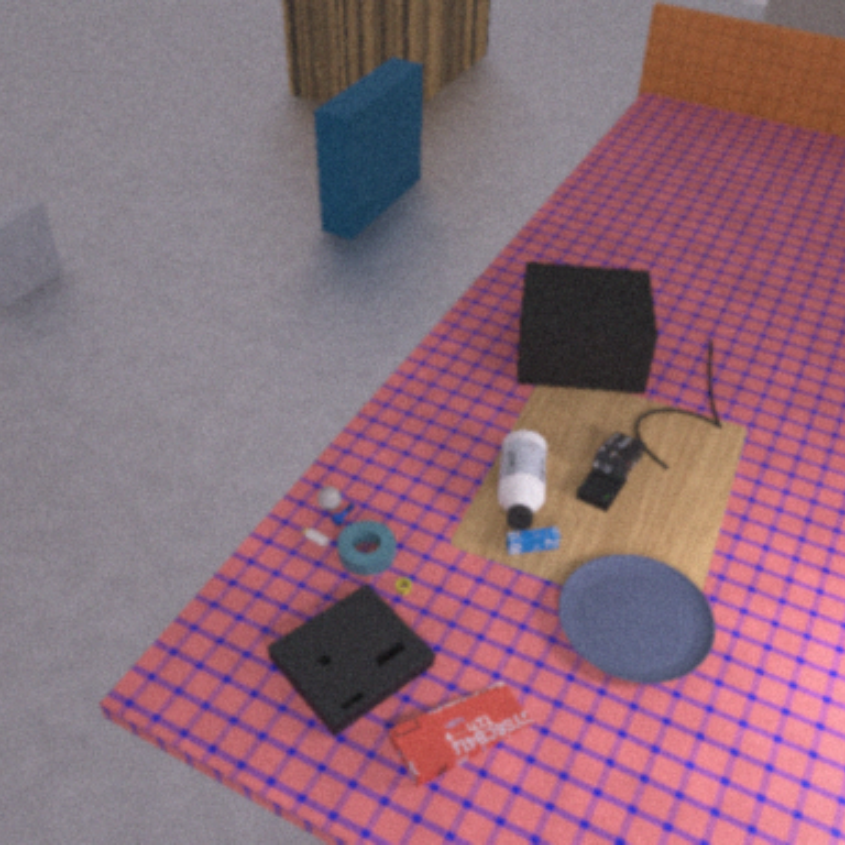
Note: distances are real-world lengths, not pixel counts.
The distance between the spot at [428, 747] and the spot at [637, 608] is 28.0 cm.
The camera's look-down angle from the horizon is 43 degrees.
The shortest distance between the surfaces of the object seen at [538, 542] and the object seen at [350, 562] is 12.5 cm.
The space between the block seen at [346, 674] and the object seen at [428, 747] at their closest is 3.5 cm.
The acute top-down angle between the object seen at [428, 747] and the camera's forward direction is 59 degrees.
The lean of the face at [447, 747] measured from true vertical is 81 degrees.
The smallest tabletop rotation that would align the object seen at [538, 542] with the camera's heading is 79 degrees.
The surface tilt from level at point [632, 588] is 0 degrees.
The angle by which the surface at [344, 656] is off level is 0 degrees.
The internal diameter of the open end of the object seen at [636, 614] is 16.1 cm.
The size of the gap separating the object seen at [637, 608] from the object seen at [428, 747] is 7.9 cm.
